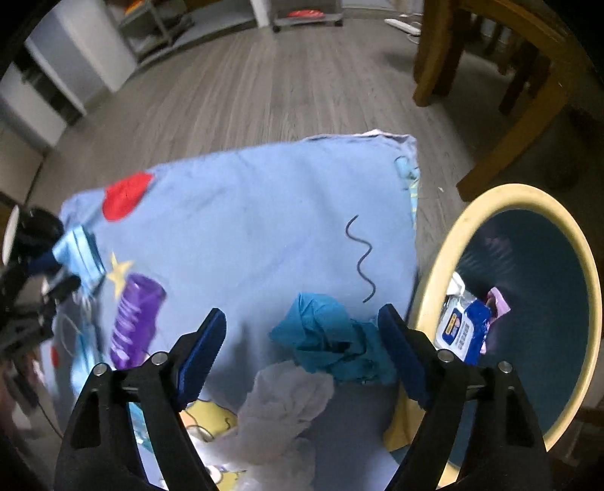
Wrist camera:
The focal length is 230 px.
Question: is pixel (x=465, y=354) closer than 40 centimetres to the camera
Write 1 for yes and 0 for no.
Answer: 1

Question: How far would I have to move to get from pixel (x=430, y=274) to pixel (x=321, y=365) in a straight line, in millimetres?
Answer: 79 millimetres

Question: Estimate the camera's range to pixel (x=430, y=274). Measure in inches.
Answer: 4.7 inches

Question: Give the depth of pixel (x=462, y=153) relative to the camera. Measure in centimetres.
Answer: 43.5 centimetres

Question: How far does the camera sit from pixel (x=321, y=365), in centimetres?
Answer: 11.0 centimetres

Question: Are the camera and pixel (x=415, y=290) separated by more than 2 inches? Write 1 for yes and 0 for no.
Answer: 1

